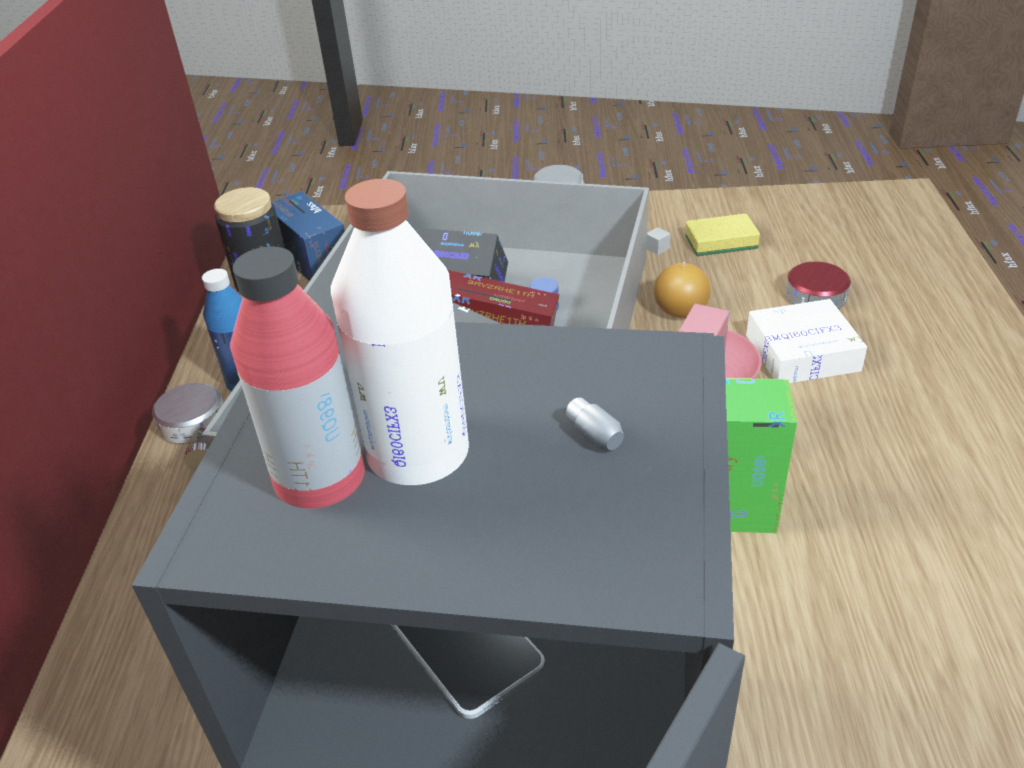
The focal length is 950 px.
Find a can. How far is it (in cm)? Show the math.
Position in the image: (186, 411)
Endpoints: (164, 438), (203, 383)
Apparent size = √((203 − 164)² + (438 − 383)²) = 67 px
True size ≈ 8.7 cm
Depth = focal length × true size / apparent size = 950 × 8.7 / 67 = 123.4 cm
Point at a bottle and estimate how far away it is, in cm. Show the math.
Position in the image: (399, 341)
Endpoints: (342, 342), (453, 320)
Apparent size = √((453 − 342)² + (342 − 320)²) = 113 px
True size ≈ 6.0 cm
Depth = focal length × true size / apparent size = 950 × 6.0 / 113 = 50.4 cm
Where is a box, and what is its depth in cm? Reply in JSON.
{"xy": [307, 231], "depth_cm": 140.7}
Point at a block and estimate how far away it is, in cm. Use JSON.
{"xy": [658, 241], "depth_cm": 144.2}
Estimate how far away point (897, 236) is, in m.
1.459
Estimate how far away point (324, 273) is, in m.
1.263
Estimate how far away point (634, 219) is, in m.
1.406
